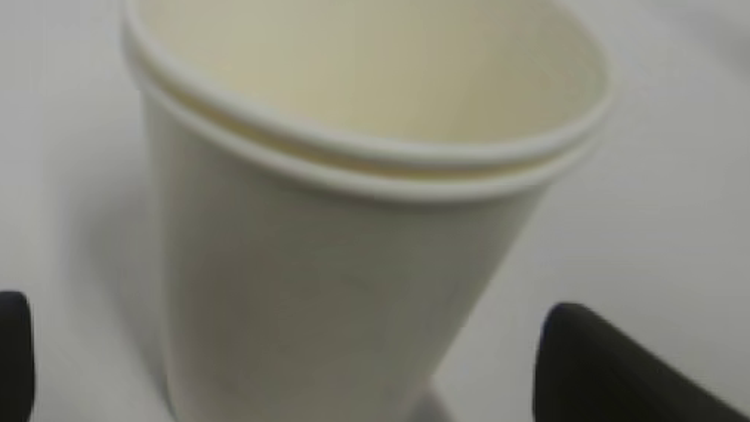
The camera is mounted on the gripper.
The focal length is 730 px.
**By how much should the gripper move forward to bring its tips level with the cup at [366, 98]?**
4 centimetres ahead.

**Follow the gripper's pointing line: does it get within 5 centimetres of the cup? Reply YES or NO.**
YES.

